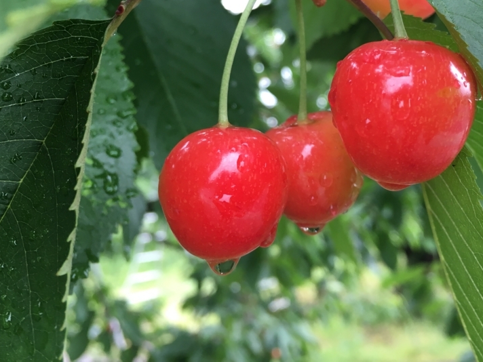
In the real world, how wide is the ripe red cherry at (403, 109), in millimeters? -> Something like 20mm.
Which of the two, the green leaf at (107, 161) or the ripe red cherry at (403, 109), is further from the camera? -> The green leaf is further.
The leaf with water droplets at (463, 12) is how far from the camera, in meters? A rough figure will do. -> That's 0.11m.
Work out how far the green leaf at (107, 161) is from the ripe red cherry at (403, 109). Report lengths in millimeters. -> ~60mm
